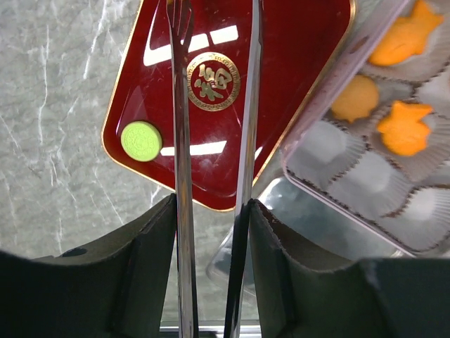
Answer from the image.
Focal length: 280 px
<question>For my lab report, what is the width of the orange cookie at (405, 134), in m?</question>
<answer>Roughly 0.042 meters.</answer>
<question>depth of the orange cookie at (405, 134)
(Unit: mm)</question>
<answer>It's 236 millimeters away.</answer>
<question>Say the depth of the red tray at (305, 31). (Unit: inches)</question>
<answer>The depth is 9.4 inches.</answer>
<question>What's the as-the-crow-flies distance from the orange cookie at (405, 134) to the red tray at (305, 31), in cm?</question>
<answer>Around 12.5 centimeters, point to point.</answer>
